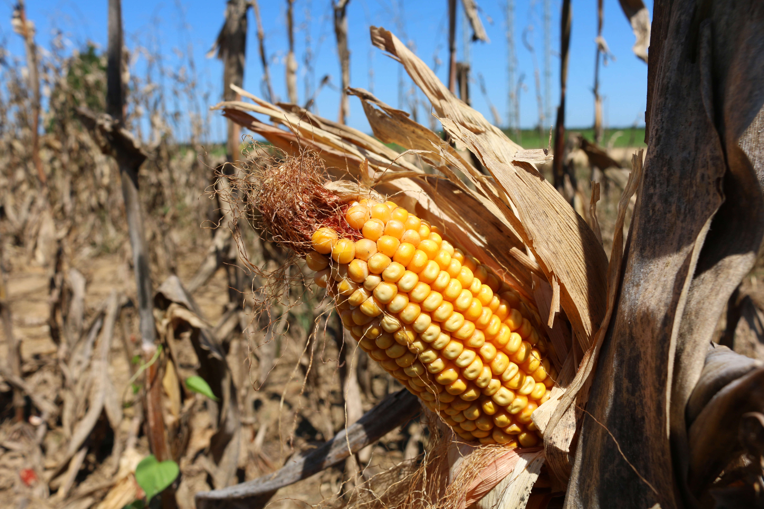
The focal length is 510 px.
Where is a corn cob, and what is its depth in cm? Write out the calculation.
Position in the image: (436, 323)
Opposite edges: (331, 229), (537, 442)
Span in pixels = sqrt((537 - 331)**2 + (442 - 229)**2) = 296 px
Real span ~ 11.7 cm
Distance from the camera = focal length * real span / span in pixels = 510 * 11.7 / 296 = 20.2 cm
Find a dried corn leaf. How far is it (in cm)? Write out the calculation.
Position in the image: (524, 194)
Opposite edges: (375, 27), (604, 313)
Span in pixels = sqrt((604 - 375)**2 + (313 - 27)**2) = 366 px
Real span ~ 15.2 cm
Distance from the camera = focal length * real span / span in pixels = 510 * 15.2 / 366 = 21.2 cm
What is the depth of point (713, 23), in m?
0.166
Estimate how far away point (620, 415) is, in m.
0.178
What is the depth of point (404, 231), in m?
0.197
